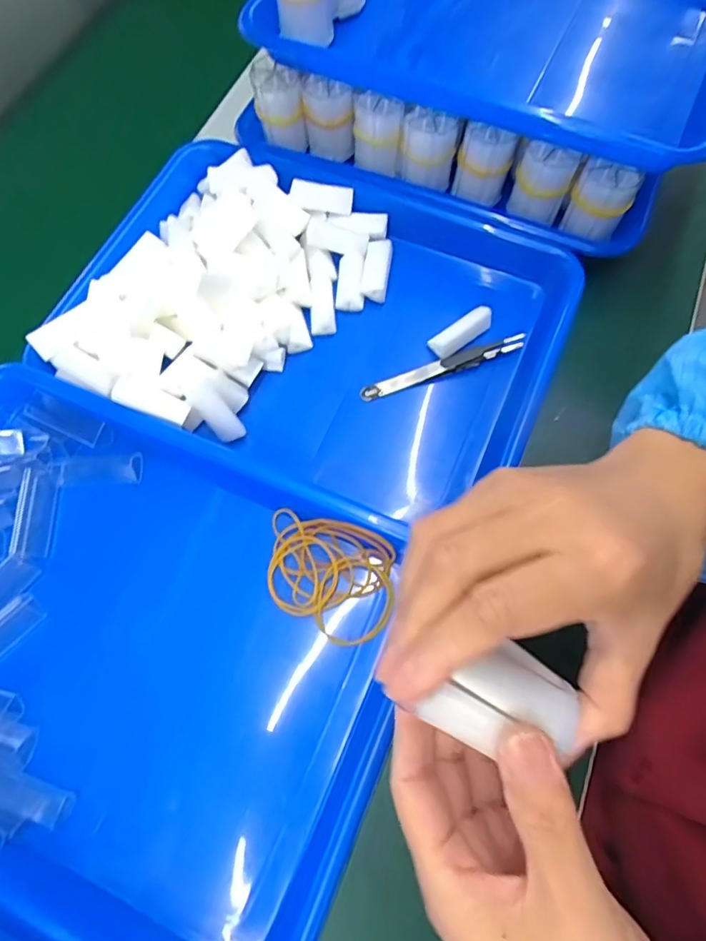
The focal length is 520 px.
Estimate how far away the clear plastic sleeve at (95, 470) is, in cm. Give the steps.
Opposite edges: (59, 470), (142, 467)
True span across the line of sight ≈ 5.4 cm
Span in the image = √((142 - 59)² + (470 - 467)²) = 83 px
Depth = focal length · true span / span in the image = 520 · 5.4 / 83 = 33.8 cm
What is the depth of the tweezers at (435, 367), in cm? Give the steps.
Opposite edges: (360, 395), (525, 339)
True span across the line of sight ≈ 12.1 cm
Span in the image = √((525 - 360)² + (395 - 339)²) = 174 px
Depth = focal length · true span / span in the image = 520 · 12.1 / 174 = 36.2 cm
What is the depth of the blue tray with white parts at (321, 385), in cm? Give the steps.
Opposite edges: (85, 268), (535, 420)
True span across the line of sight ≈ 33.5 cm
Span in the image = √((535 - 85)² + (420 - 268)²) = 475 px
Depth = focal length · true span / span in the image = 520 · 33.5 / 475 = 36.7 cm
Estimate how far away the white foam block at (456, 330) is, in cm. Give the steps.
Opposite edges: (431, 351), (491, 310)
True span across the line of sight ≈ 5.1 cm
Span in the image = √((491 - 431)² + (351 - 310)²) = 73 px
Depth = focal length · true span / span in the image = 520 · 5.1 / 73 = 36.3 cm
